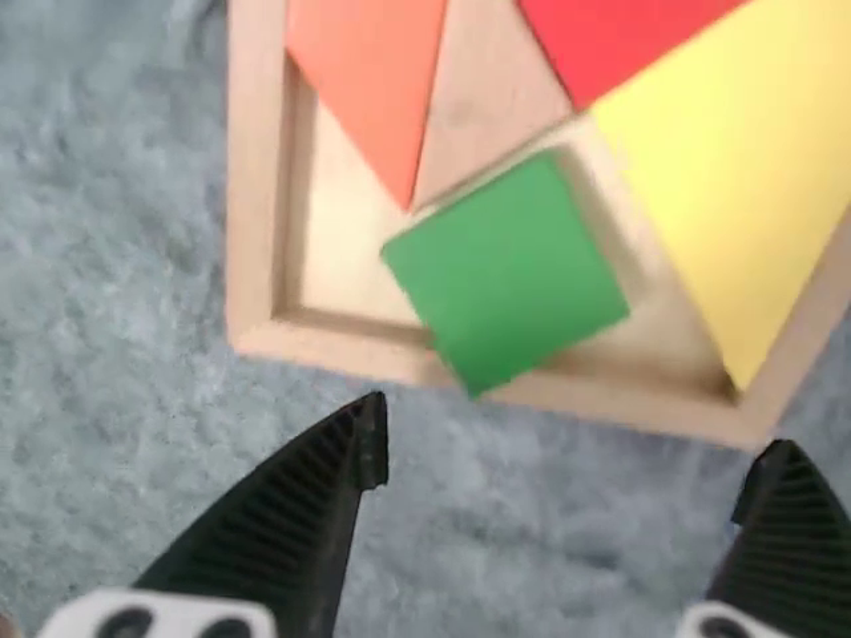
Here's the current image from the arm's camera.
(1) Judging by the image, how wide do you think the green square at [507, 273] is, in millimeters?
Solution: That'd be about 38 millimeters.
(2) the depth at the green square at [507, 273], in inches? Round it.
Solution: It's about 5 inches away.
